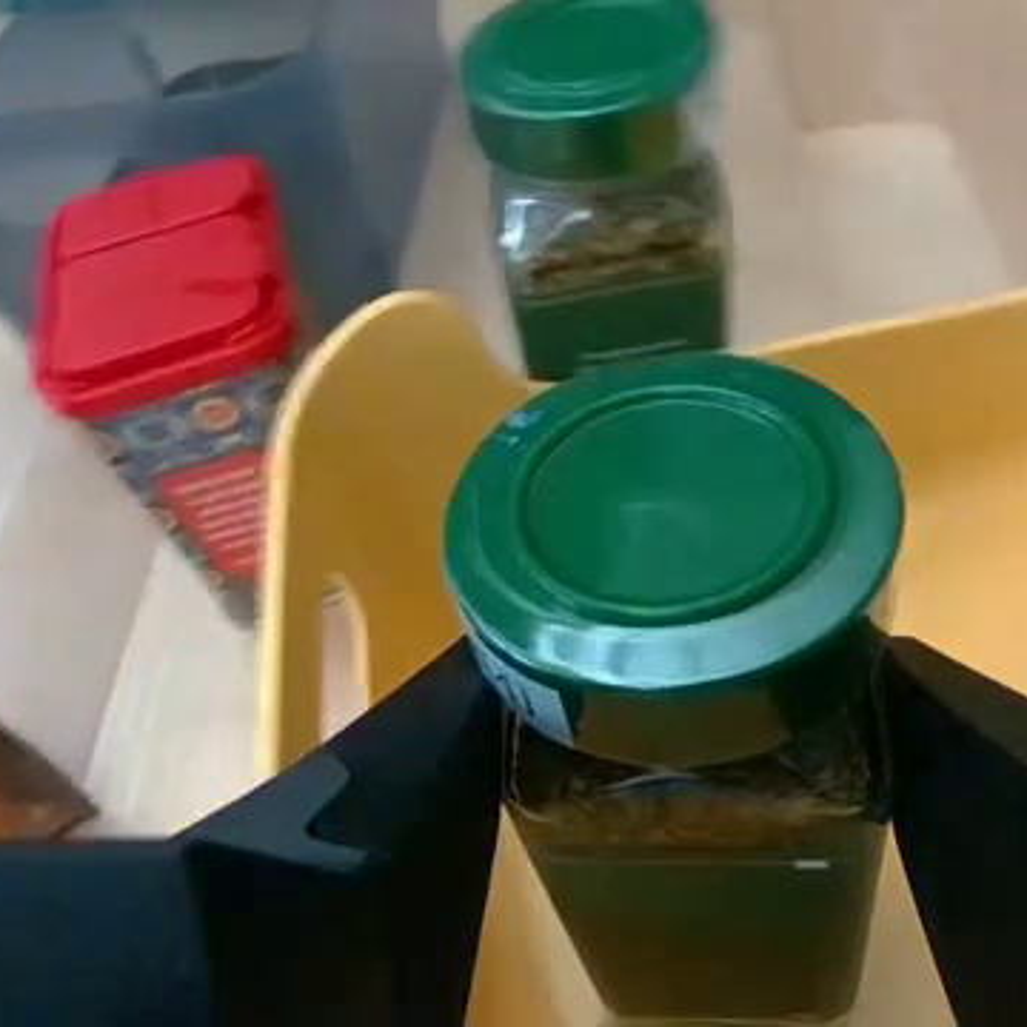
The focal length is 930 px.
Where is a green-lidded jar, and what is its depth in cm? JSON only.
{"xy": [583, 69], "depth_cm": 15.0}
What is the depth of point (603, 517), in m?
0.085
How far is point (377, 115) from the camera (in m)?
0.275
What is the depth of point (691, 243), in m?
0.165
